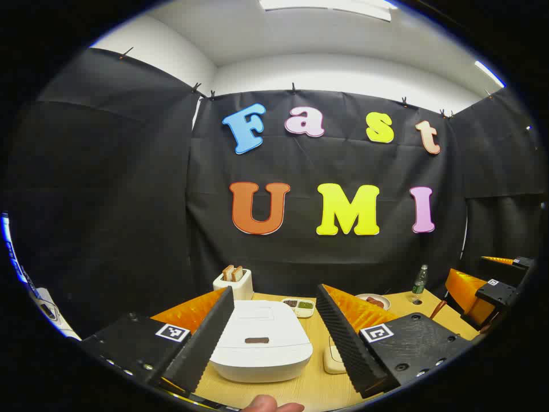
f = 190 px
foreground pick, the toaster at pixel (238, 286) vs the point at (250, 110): toaster at pixel (238, 286)
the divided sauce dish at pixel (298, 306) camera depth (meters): 0.646
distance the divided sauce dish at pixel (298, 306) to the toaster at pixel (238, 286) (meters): 0.275
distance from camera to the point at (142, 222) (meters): 0.666
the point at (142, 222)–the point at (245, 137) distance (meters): 0.737
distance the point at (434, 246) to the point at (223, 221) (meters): 1.168
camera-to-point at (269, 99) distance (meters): 0.955
